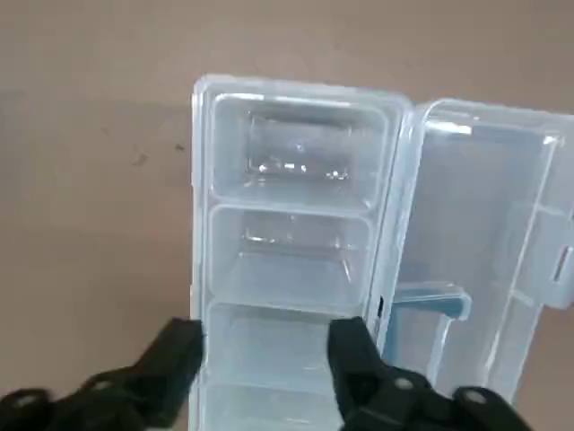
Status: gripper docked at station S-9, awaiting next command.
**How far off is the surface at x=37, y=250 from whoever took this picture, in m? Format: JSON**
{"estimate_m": 0.300}

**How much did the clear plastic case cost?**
I can't tell its price from the photo.

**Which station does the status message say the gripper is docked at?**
The gripper is docked at station S-9.

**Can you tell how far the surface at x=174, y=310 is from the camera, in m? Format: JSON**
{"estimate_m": 0.308}

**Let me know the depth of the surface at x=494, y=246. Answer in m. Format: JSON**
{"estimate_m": 0.279}

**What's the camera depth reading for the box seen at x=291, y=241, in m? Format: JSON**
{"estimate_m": 0.283}

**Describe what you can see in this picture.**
A clear plastic case with several compartments sits open on a plain brown surface, with its lid swung out to the right. A blue-tinted piece shows through the lower part of the lid. Two black gripper fingers reach in from the bottom of the picture.

